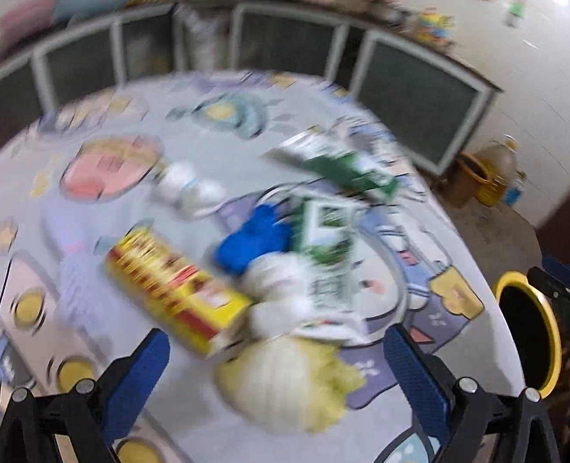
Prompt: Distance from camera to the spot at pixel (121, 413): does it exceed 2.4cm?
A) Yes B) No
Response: A)

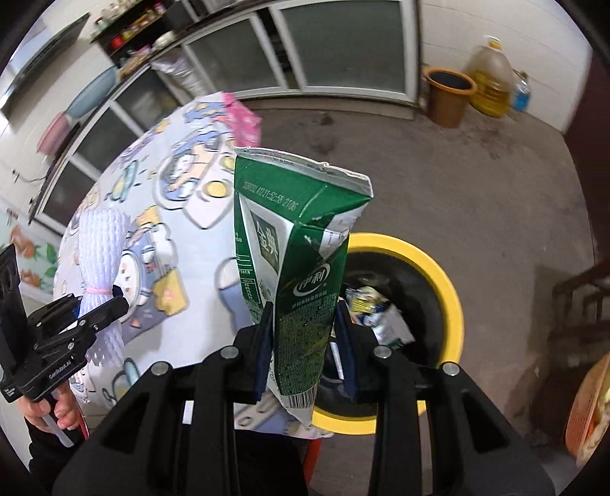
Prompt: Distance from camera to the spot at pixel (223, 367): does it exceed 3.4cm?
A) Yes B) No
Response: A)

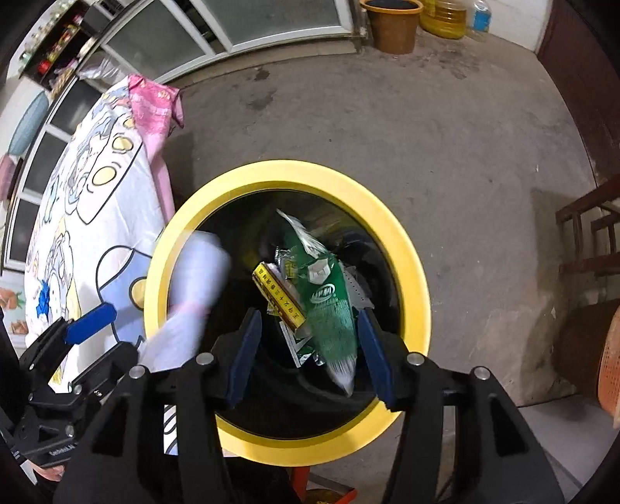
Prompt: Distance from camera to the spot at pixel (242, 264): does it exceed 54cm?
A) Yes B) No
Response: B)

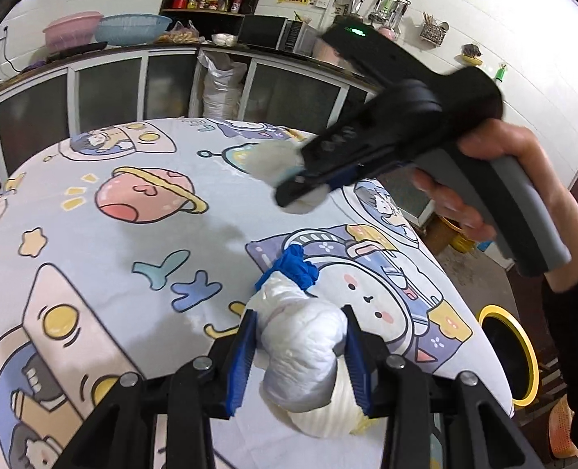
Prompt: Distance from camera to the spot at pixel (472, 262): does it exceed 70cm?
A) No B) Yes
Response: B)

